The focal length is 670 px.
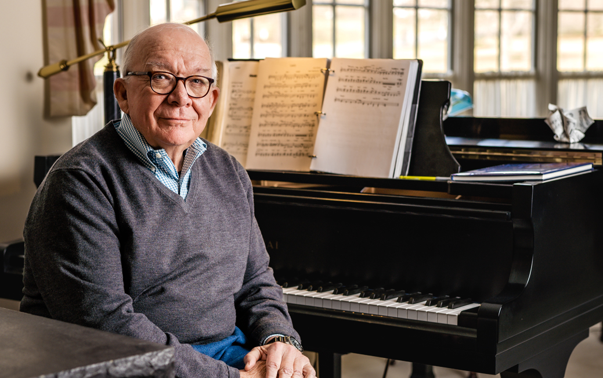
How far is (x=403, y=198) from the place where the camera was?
76.4 inches

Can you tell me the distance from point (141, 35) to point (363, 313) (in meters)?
0.92

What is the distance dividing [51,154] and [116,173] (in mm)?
1556

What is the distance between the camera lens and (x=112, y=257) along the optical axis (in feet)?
4.18

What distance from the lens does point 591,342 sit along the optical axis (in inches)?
145

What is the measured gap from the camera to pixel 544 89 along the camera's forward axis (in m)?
7.89

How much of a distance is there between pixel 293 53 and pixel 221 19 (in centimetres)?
370

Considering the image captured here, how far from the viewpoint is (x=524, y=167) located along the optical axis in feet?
6.68

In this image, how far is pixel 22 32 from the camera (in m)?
2.77

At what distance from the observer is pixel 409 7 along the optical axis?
6.97 meters

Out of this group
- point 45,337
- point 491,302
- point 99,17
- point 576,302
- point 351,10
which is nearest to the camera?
point 45,337

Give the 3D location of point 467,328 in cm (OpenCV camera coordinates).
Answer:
(41, 35, 166)

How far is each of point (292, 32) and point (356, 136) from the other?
415 cm

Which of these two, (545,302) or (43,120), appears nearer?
(545,302)

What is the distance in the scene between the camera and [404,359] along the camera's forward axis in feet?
5.81

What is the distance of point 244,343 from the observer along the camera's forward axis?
5.13 ft

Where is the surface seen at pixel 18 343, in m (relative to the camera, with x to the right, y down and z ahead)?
(-0.22, 0.12, 0.53)

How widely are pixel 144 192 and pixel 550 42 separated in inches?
293

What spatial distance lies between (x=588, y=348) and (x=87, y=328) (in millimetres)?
3535

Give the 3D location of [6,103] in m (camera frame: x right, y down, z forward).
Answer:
(-1.19, -0.34, 2.70)

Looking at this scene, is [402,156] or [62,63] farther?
[62,63]

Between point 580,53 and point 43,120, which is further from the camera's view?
point 580,53

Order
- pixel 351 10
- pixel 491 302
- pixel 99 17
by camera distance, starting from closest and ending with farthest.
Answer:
pixel 491 302 < pixel 99 17 < pixel 351 10
